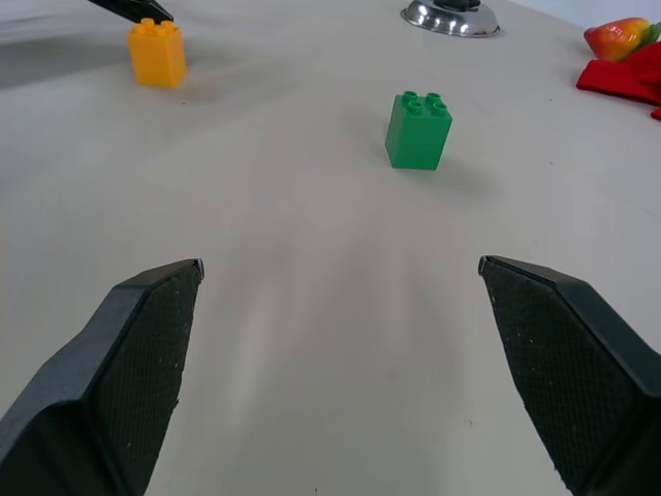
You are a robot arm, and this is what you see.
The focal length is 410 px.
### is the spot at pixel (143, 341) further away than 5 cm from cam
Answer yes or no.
Yes

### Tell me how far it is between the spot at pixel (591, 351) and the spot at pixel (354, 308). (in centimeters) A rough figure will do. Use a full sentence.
Between the spot at pixel (591, 351) and the spot at pixel (354, 308), the distance is 13 cm.

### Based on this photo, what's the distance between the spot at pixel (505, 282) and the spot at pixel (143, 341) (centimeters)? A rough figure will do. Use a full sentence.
The vector from the spot at pixel (505, 282) to the spot at pixel (143, 341) has a length of 8 cm.

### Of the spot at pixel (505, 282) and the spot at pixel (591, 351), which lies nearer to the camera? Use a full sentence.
Comparing the spot at pixel (505, 282) with the spot at pixel (591, 351), the nearer to the camera is the spot at pixel (591, 351).

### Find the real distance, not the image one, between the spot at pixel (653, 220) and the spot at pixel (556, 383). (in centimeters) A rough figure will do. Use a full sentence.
The distance separating the spot at pixel (653, 220) and the spot at pixel (556, 383) is roughly 26 cm.

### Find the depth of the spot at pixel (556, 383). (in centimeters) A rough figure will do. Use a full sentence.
From the viewpoint of this photo, the spot at pixel (556, 383) is 7 cm away.

